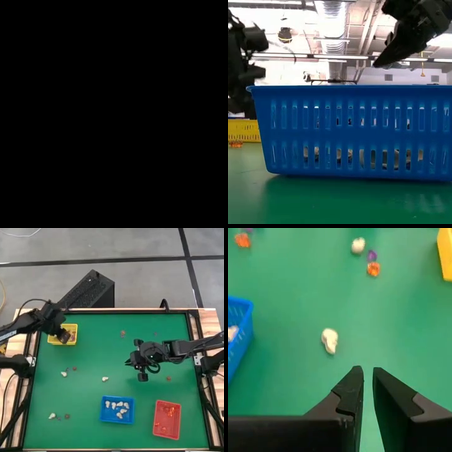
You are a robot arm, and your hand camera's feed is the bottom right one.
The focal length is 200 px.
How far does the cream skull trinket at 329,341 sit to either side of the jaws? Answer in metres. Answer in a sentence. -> To be in line with the cream skull trinket at 329,341, the fingertips should slide 0.037 metres to the left.
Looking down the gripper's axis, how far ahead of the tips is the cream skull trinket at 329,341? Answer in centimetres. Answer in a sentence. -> Only counting the approach direction, the cream skull trinket at 329,341 is forward of the fingertip plane by 15.6 centimetres.
